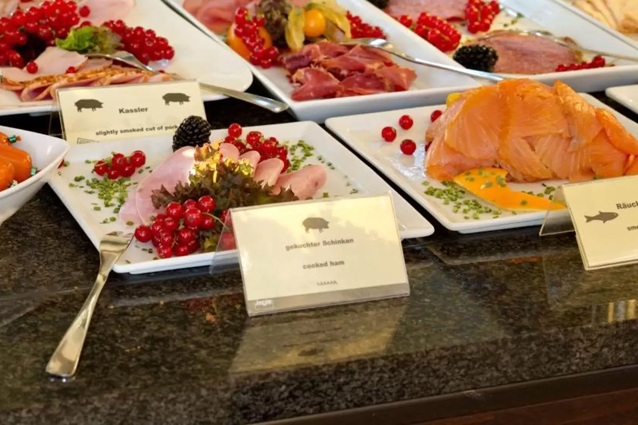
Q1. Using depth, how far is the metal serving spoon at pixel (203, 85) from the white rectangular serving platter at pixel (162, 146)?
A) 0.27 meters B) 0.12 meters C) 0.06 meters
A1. B

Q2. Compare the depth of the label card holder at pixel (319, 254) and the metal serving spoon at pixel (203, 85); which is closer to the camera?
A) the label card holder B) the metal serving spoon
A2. A

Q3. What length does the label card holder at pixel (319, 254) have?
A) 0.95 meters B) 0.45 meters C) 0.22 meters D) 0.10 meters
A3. D

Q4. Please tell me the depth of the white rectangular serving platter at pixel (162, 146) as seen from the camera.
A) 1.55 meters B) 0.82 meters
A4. A

